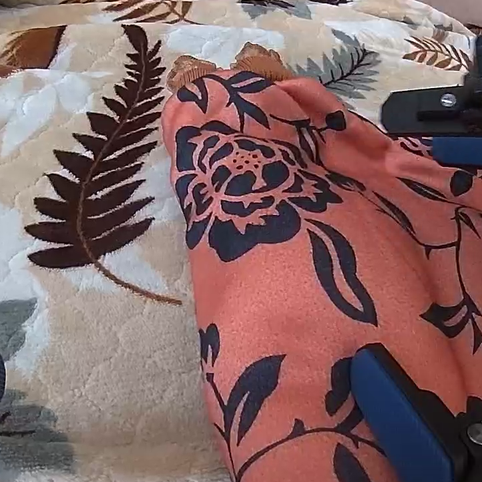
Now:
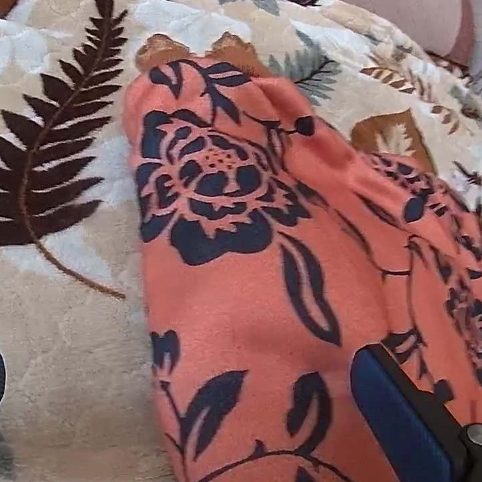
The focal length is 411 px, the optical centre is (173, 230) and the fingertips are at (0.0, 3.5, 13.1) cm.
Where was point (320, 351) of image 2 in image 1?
[355, 332]
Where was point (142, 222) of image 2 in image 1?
[187, 231]
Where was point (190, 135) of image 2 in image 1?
[218, 142]
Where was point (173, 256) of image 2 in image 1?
[212, 256]
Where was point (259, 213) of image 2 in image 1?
[286, 204]
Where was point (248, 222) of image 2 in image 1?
[276, 214]
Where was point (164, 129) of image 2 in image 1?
[194, 142]
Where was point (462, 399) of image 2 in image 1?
out of view
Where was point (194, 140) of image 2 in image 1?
[222, 147]
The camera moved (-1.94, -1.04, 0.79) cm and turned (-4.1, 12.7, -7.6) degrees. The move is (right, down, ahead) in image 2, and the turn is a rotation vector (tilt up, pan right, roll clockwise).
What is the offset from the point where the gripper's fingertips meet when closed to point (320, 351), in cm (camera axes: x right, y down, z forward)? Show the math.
Match in image 1: (355, 332)
Lens distortion: noticeable, but triangulation still works here
Without the rotation = (355, 332) rotated by (4.1, -12.7, 7.6) degrees = (241, 311)
Parallax in x = 241 - 320 = -79 px
Pixels from centre = 241 - 173 = 68 px
Depth = (focal length · move right - pixels from centre · move ahead) / parallax = (411 · (-1.94) - 68 · 0.79) / (-79) = (-797.34 - 53.72) / (-79) = -851.06 / (-79) = 10.8 cm
Right of the camera ≈ 4.2 cm
Down from the camera ≈ 3.5 cm
From the fingertips = (right, down, depth) - fingertips = (4.2, 3.5, 10.8) - (0.0, 3.5, 13.1) = (4.2, 0.0, -2.3) cm
Between the fingers? maybe
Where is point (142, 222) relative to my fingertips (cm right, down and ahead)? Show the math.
Match in image 1: (187, 231)
Lens distortion: small
Without the rotation = (187, 231) rotated by (4.1, -12.7, 7.6) degrees = (97, 197)
Parallax in x = 97 - 142 = -45 px
Pixels from centre = 97 - 173 = -76 px
Depth = (focal length · move right - pixels from centre · move ahead) / parallax = (411 · (-1.94) - (-76) · 0.79) / (-45) = (-797.34 - (-60.04)) / (-45) = -737.3 / (-45) = 16.4 cm
Right of the camera = (x - centre x) · depth / focal length = (142 - 173) · 16.4 / 411 = -1.2 cm
Down from the camera = (y - centre y) · depth / focal length = (222 - 230) · 16.4 / 411 = -0.3 cm
From the fingertips = (right, down, depth) - fingertips = (-1.2, -0.3, 16.4) - (0.0, 3.5, 13.1) = (-1.2, -3.8, 3.3) cm
Between the fingers? no
